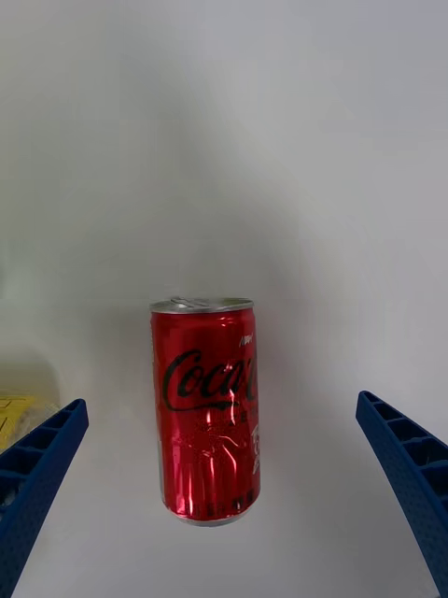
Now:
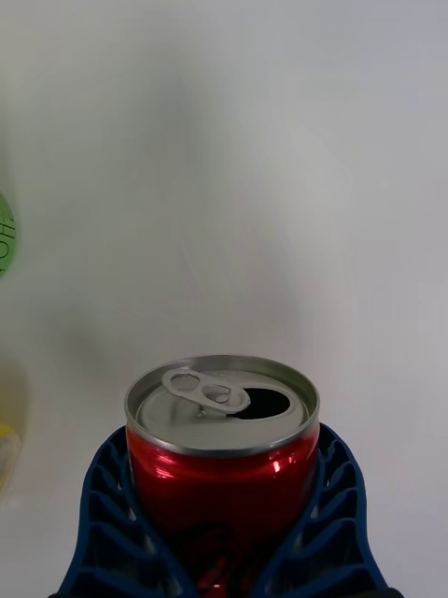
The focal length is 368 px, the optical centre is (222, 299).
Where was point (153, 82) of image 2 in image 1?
[43, 90]
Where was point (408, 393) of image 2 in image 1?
[363, 261]
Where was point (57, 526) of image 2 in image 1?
[115, 463]
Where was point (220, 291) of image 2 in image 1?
[164, 237]
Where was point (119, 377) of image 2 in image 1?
[114, 335]
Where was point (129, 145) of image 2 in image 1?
[46, 150]
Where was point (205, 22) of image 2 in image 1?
[61, 18]
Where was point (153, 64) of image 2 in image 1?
[36, 75]
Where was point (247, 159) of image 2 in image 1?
[142, 118]
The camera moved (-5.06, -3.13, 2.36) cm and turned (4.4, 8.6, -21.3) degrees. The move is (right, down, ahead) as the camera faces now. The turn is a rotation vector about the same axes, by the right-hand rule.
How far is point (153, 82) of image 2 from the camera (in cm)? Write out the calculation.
Same point in image 1: (43, 90)
Lens distortion: small
Without the rotation = (43, 90) rotated by (-4.4, -8.6, 21.3) degrees = (70, 51)
Parallax in x = 70 - 153 = -83 px
Pixels from centre = 70 - 222 = -152 px
Depth = (focal length * move right - pixels from centre * move ahead) / parallax = (368 * (-5.06) - (-152) * 2.36) / (-83) = (-1862.08 - (-358.72)) / (-83) = -1503.36 / (-83) = 18.1 cm
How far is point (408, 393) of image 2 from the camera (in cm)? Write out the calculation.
Same point in image 1: (363, 261)
Lens distortion: small
Without the rotation = (363, 261) rotated by (-4.4, -8.6, 21.3) degrees = (303, 331)
Parallax in x = 303 - 408 = -105 px
Pixels from centre = 303 - 222 = 81 px
Depth = (focal length * move right - pixels from centre * move ahead) / parallax = (368 * (-5.06) - 81 * 2.36) / (-105) = (-1862.08 - 191.16) / (-105) = -2053.24 / (-105) = 19.6 cm
